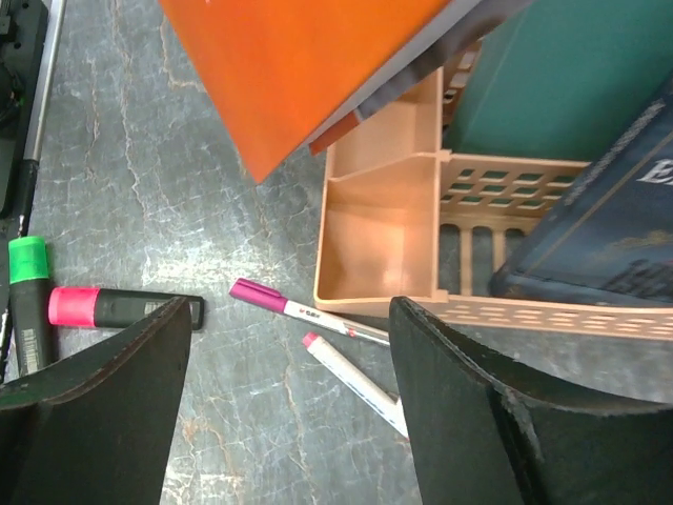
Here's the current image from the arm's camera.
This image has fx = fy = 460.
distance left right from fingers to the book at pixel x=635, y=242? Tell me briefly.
From here, 0.177 m right.
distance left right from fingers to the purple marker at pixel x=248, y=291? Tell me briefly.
From here, 0.030 m left.
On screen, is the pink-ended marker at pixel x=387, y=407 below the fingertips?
Yes.
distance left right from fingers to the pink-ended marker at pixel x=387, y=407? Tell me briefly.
From here, 0.063 m right.
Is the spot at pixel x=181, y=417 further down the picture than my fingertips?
Yes.
